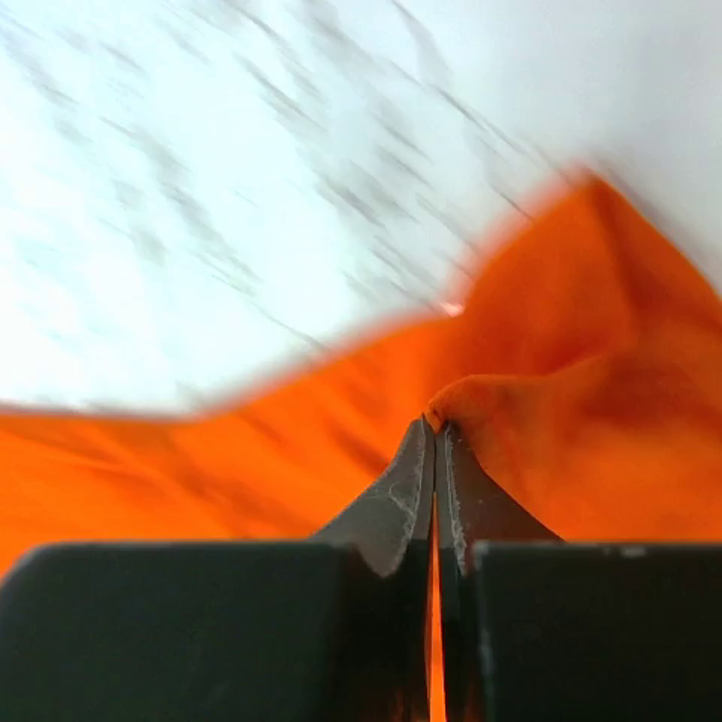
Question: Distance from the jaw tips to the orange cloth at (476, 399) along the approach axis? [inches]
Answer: 0.8

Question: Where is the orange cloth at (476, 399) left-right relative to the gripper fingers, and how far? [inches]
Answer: 0.5 right

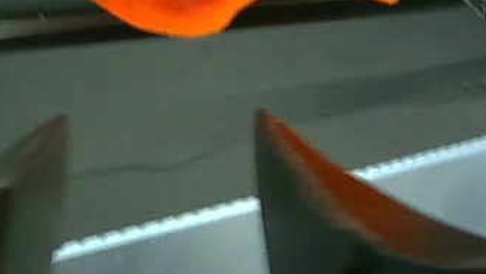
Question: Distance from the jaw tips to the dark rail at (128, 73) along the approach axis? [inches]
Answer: 2.7

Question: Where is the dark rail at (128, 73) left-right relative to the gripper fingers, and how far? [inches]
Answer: 0.5 left

